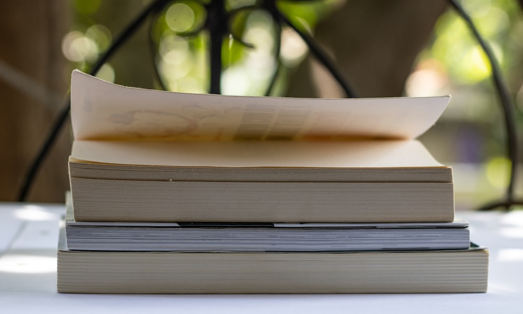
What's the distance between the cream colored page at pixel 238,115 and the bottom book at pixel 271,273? Best guess: 0.082 m.
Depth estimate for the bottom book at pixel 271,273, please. About 0.399 m from the camera.
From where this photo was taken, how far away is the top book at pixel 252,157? Looks like 0.414 m.
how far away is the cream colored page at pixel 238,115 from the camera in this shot Around 0.408 m.
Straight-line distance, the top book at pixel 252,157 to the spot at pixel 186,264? About 0.065 m apart.
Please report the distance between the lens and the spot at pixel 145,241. About 0.388 m from the camera.
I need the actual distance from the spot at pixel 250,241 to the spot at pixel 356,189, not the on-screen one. Roughly 0.059 m.
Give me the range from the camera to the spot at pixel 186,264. Looks like 0.394 m.
